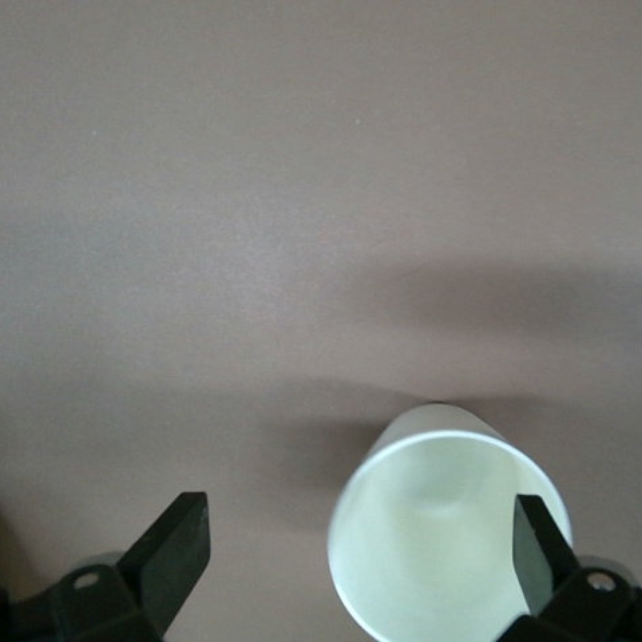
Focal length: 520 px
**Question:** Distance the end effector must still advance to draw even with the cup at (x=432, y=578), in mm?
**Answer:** 33 mm.

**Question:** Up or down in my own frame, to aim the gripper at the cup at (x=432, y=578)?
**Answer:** Down.

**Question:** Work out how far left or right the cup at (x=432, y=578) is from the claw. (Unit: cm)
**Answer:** Right by 2.5 cm.

